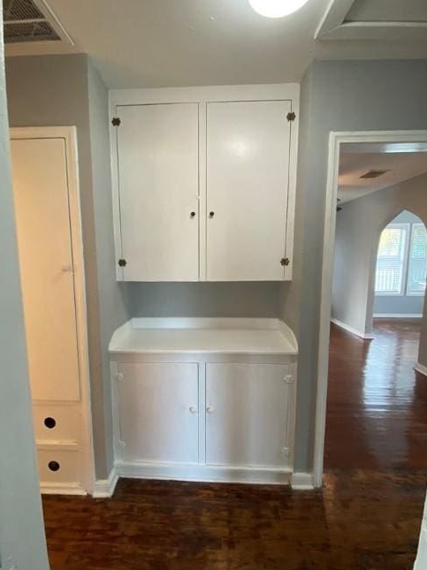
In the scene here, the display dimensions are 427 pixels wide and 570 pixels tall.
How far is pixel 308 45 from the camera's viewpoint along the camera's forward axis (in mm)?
1396

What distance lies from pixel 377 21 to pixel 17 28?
1623 mm

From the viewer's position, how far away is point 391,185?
430 centimetres

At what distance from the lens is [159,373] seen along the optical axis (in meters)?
1.72

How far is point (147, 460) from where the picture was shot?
178 cm

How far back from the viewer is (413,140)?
1556 millimetres

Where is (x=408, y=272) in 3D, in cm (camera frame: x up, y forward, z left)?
(28, 674, -457)

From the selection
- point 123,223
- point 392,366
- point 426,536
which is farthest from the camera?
point 392,366

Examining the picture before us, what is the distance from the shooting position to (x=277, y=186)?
1.76m

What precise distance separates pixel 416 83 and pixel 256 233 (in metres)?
1.12

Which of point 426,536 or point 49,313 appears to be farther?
point 49,313

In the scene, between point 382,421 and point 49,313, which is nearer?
point 49,313

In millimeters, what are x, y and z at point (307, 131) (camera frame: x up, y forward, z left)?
(840, 1563, -509)

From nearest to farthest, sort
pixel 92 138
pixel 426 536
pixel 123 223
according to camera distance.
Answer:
pixel 426 536 → pixel 92 138 → pixel 123 223

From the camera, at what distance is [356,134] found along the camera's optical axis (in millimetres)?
1549

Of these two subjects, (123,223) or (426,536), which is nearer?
(426,536)

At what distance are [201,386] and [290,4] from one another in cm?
181

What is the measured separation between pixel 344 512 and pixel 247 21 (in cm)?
253

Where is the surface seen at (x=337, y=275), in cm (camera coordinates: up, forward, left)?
(19, 579, -251)

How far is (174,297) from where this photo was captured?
7.18 feet

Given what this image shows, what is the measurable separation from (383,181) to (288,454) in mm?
3976

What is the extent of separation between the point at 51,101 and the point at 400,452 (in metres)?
3.19

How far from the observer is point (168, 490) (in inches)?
66.8
